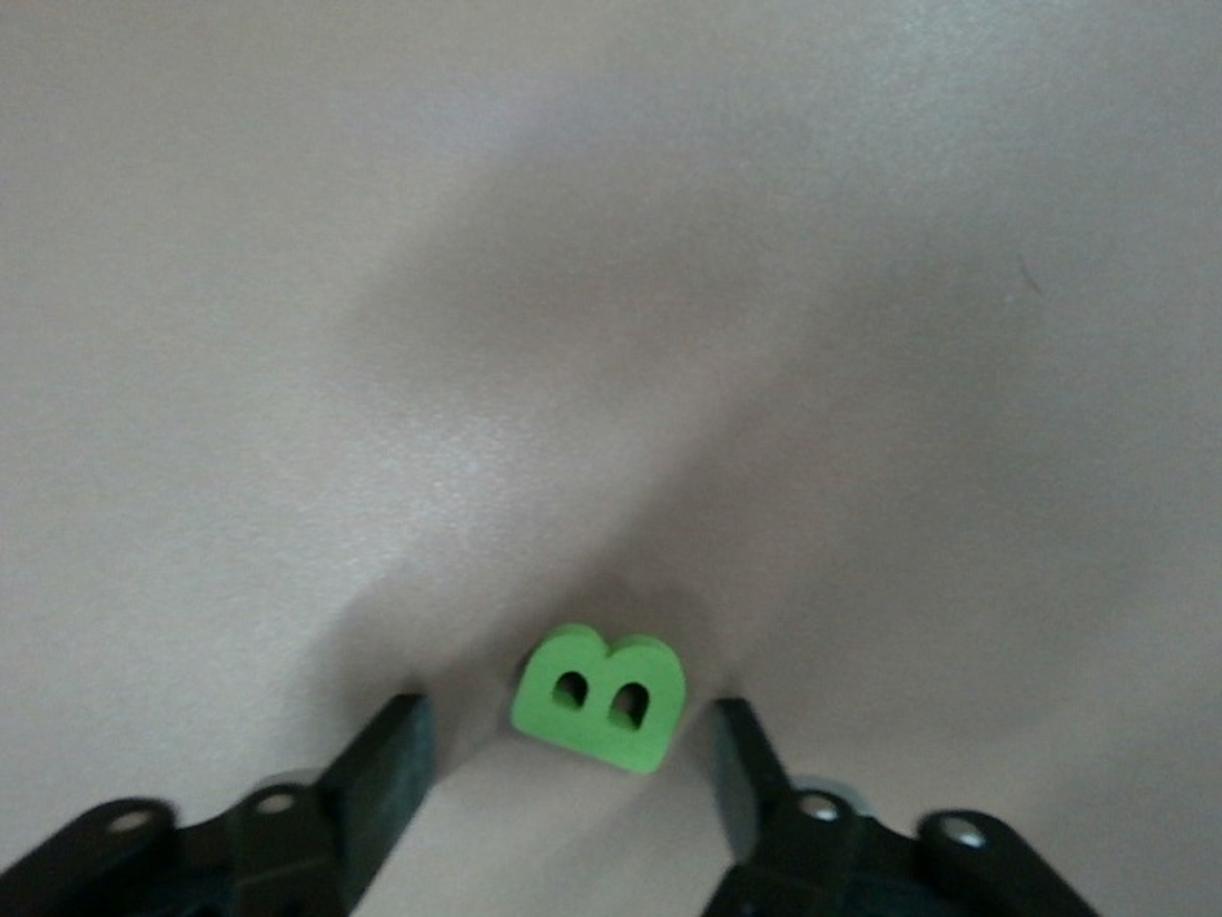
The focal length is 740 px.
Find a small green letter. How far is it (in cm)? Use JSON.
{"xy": [604, 702], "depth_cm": 13.8}
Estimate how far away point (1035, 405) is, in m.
0.14
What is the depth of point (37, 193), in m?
0.14
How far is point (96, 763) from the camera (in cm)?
14.8
